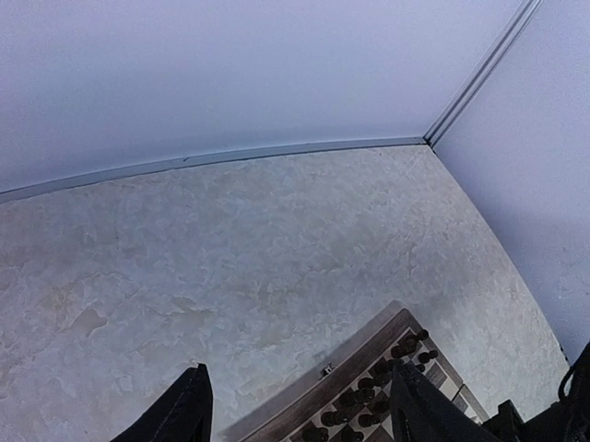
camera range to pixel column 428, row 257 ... 52.9 cm
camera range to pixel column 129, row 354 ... 29.2 cm
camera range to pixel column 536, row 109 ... 56.3 cm
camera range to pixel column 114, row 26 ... 27.2 cm
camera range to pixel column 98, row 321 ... 29.8 cm
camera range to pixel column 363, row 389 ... 30.8 cm
